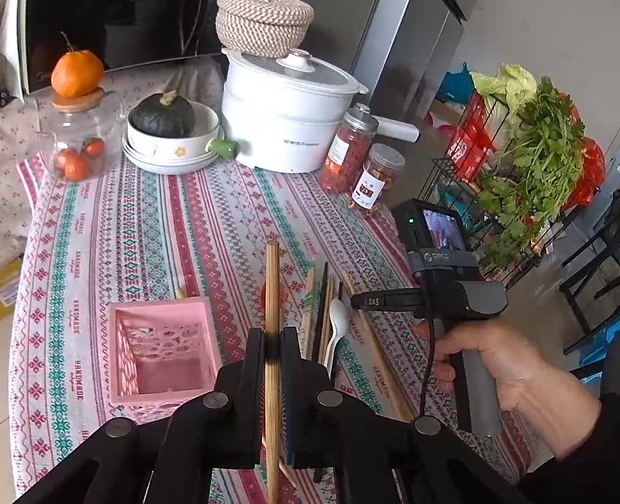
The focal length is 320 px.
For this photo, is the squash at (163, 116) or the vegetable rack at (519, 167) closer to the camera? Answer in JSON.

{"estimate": "vegetable rack"}

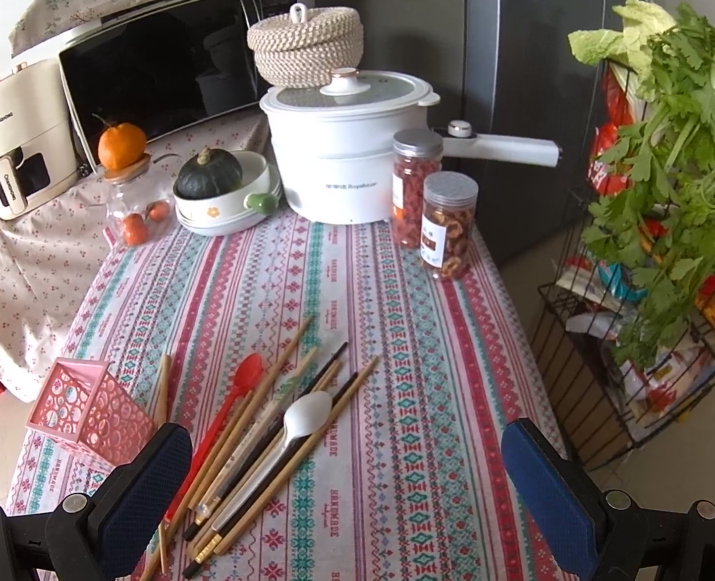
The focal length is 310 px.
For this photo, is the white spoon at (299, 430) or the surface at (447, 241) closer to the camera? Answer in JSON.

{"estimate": "white spoon at (299, 430)"}

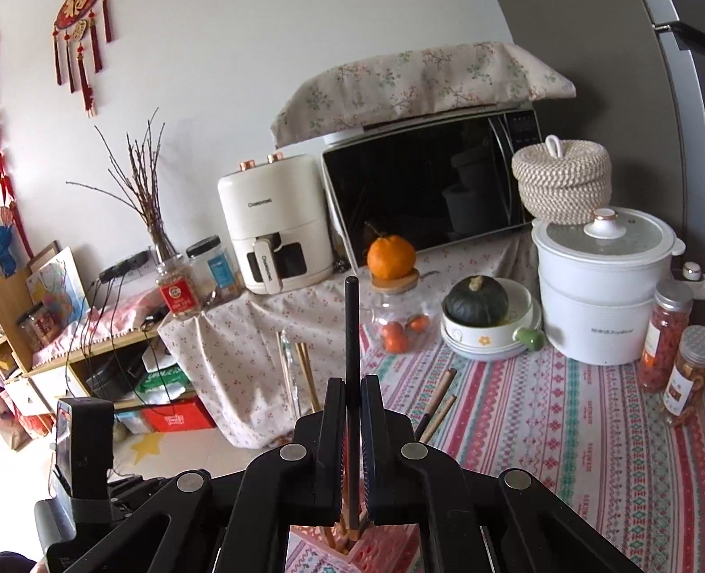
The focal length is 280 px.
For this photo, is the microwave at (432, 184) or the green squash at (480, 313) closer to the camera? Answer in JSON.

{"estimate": "green squash"}

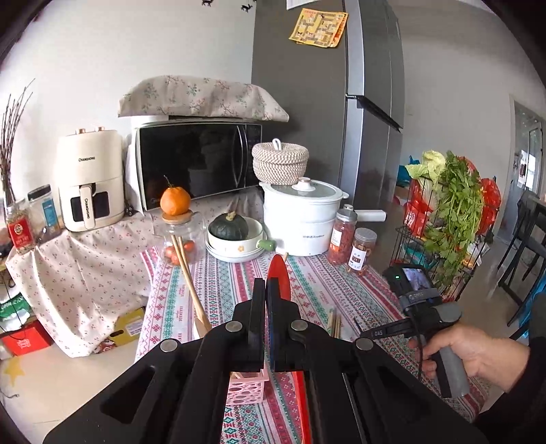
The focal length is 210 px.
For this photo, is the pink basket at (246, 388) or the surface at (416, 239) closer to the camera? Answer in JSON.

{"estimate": "pink basket at (246, 388)"}

